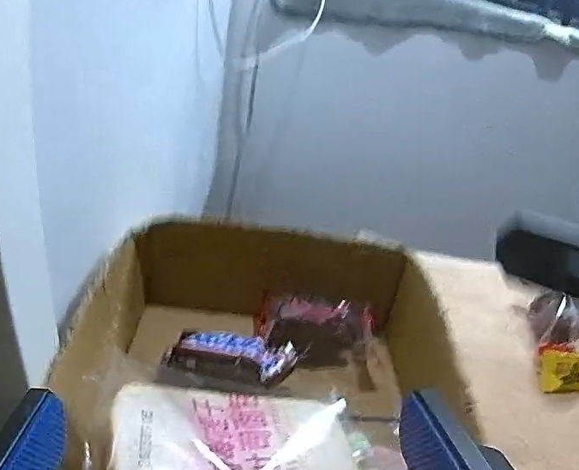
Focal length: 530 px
(1) Please report how much more distance separates the camera from point column 244, row 164 than from the yellow packet @ column 567, row 373.
Solution: I'd say 20.9 inches.
(2) Please report how much more distance separates the camera from point column 258, row 47 than from the tabletop @ column 492, row 414.
Solution: I'd say 17.7 inches.
(3) Please report how much more distance separates the camera from point column 169, row 5 than from the cardboard box @ column 424, row 303.
Solution: I'd say 2.9 inches.
(4) So which is further, point column 318, row 18 or point column 129, row 296?
Solution: My answer is point column 318, row 18.
(5) Kindly provide the distance between the cardboard box @ column 424, row 303 and point column 258, row 47.
Solution: 22.3 inches or so.
(6) Estimate depth: point column 237, row 280.
Solution: Depth: 12.4 inches.
